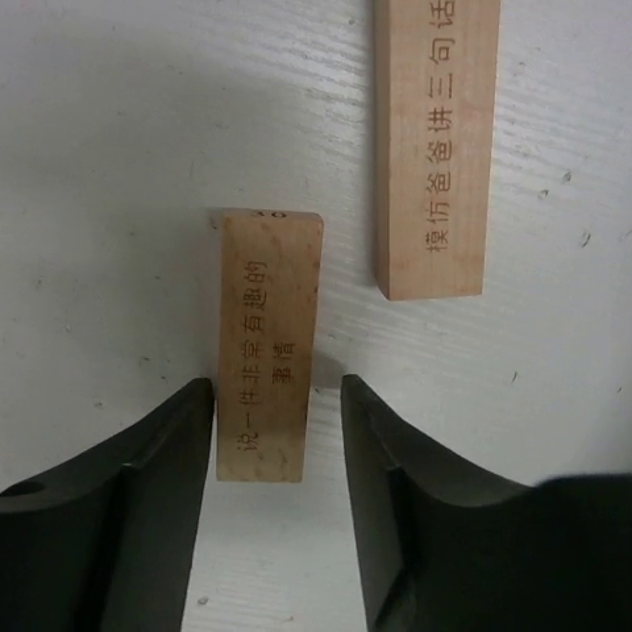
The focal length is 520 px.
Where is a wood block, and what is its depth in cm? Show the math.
Pixel: (270, 246)
Endpoints: (220, 345), (312, 347)
Span in the image = sqrt((312 - 220)^2 + (347 - 345)^2) = 92 px
True span: about 2.4 cm
Distance from the camera = focal length * true span / span in the image = 520 * 2.4 / 92 = 13.6 cm
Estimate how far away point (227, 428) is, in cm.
14.2
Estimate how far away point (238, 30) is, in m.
0.120
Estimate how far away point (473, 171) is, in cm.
12.3
